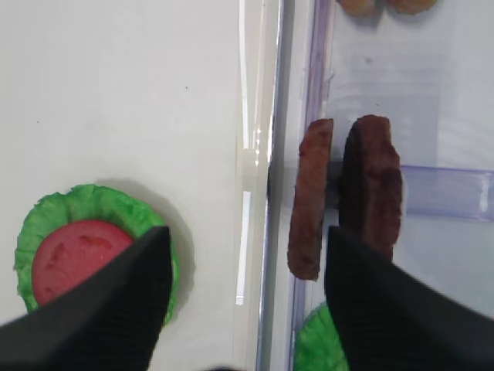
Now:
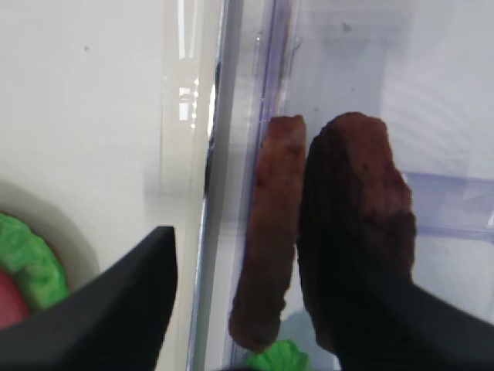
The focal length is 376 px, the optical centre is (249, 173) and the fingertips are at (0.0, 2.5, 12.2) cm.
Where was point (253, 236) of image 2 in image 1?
[299, 185]
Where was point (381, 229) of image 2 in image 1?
[377, 178]
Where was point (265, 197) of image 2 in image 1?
[305, 161]
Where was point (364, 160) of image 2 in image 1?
[369, 139]
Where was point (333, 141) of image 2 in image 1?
[354, 135]
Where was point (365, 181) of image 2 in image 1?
[369, 152]
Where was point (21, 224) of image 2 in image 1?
[145, 206]
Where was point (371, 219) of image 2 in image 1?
[370, 172]
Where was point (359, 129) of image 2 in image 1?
[369, 123]
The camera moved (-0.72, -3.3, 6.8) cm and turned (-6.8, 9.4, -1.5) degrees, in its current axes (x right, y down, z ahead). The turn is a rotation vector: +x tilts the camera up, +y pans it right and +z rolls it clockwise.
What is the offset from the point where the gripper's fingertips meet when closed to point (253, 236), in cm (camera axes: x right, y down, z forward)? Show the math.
Same point in image 1: (299, 185)
Lens distortion: small
Without the rotation = (299, 185) rotated by (6.8, -9.4, 1.5) degrees = (237, 141)
Shift in y = 141 − 236 = -95 px
Pixels from centre = 141 − 173 = -32 px
Depth = (focal length × move down − pixels from centre × move ahead) / shift = (376 × (-3.3) − (-32) × 6.8) / (-95) = (-1240.8 − (-217.6)) / (-95) = -1023.2 / (-95) = 10.8 cm
Right of the camera = (x − centre x) × depth / focal length = (253 − 249) × 10.8 / 376 = 0.1 cm
Down from the camera = (y − centre y) × depth / focal length = (236 − 173) × 10.8 / 376 = 1.8 cm
From the fingertips = (right, down, depth) − fingertips = (0.1, 1.8, 10.8) − (0.0, 2.5, 12.2) = (0.1, -0.7, -1.4) cm
Would the fingertips close on that exact spot? maybe
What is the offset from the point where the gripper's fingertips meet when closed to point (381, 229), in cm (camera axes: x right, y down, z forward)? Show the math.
Same point in image 1: (377, 178)
Lens distortion: small
Without the rotation = (377, 178) rotated by (6.8, -9.4, 1.5) degrees = (312, 136)
Shift in y = 136 − 229 = -93 px
Pixels from centre = 136 − 173 = -37 px
Depth = (focal length × move down − pixels from centre × move ahead) / shift = (376 × (-3.3) − (-37) × 6.8) / (-93) = (-1240.8 − (-251.6)) / (-93) = -989.2 / (-93) = 10.6 cm
Right of the camera = (x − centre x) × depth / focal length = (381 − 249) × 10.6 / 376 = 3.7 cm
Down from the camera = (y − centre y) × depth / focal length = (229 − 173) × 10.6 / 376 = 1.6 cm
From the fingertips = (right, down, depth) − fingertips = (3.7, 1.6, 10.6) − (0.0, 2.5, 12.2) = (3.7, -0.9, -1.6) cm
Would the fingertips close on that exact spot? maybe
